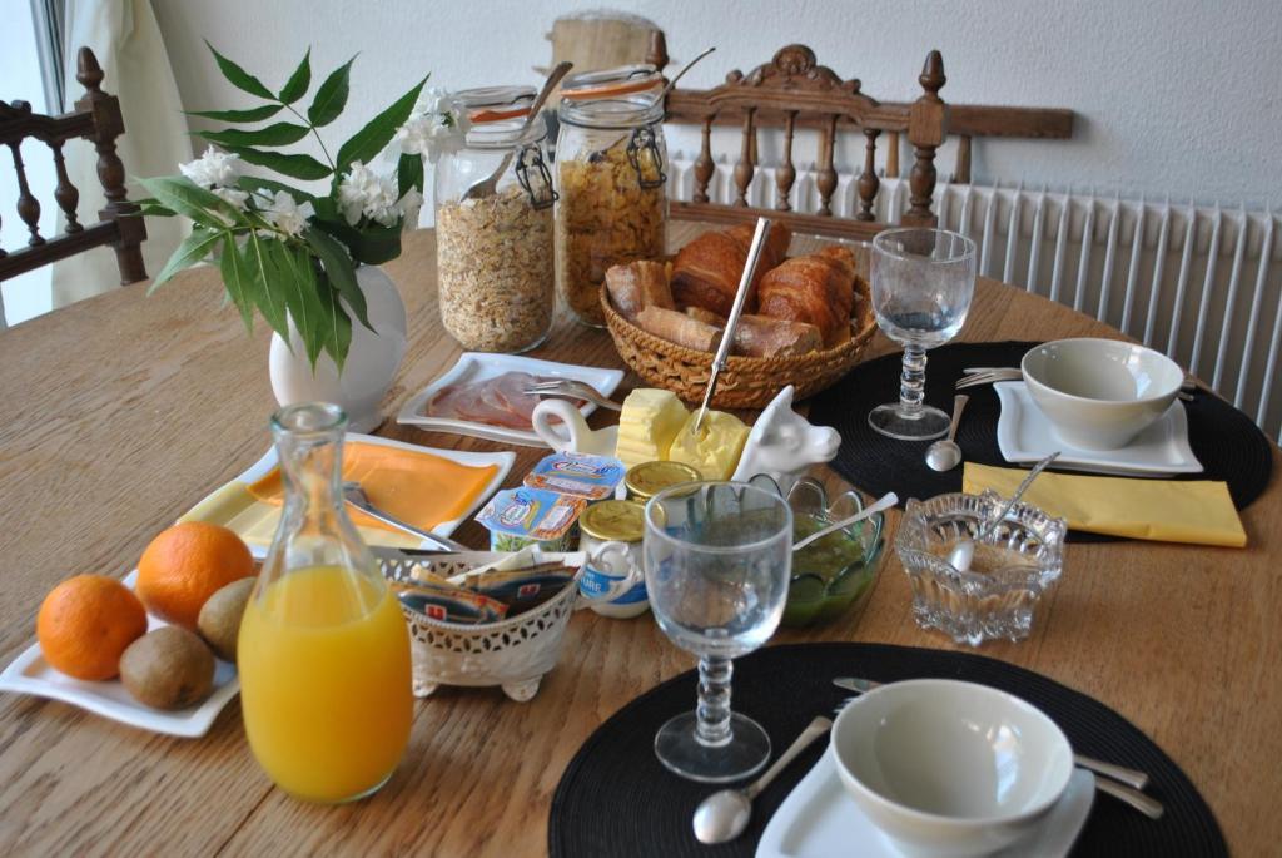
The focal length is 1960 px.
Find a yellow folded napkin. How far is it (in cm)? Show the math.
Pixel: (1126, 505)
Endpoints: (962, 477), (1241, 524)
Size in the image = sqrt((1241 - 962)**2 + (524 - 477)**2) = 283 px
True size ~ 20.4 cm
Depth = focal length * true size / size in the image = 1960 * 20.4 / 283 = 141.3 cm
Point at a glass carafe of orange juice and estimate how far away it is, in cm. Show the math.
Pixel: (323, 634)
Endpoints: (308, 407), (334, 799)
Size in the image = sqrt((334 - 308)**2 + (799 - 407)**2) = 393 px
True size ~ 21.8 cm
Depth = focal length * true size / size in the image = 1960 * 21.8 / 393 = 108.7 cm
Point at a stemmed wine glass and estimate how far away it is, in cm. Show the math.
Pixel: (716, 610)
Endpoints: (711, 780), (719, 482)
Size in the image = sqrt((719 - 711)**2 + (780 - 482)**2) = 298 px
True size ~ 16.9 cm
Depth = focal length * true size / size in the image = 1960 * 16.9 / 298 = 111.2 cm
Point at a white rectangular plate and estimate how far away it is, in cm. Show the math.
Pixel: (398, 445)
Endpoints: (197, 504), (510, 471)
Size in the image = sqrt((510 - 197)**2 + (504 - 471)**2) = 315 px
True size ~ 23.6 cm
Depth = focal length * true size / size in the image = 1960 * 23.6 / 315 = 146.8 cm
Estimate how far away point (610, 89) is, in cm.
167.3
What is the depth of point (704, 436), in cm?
144.2
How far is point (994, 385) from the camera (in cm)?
162.0
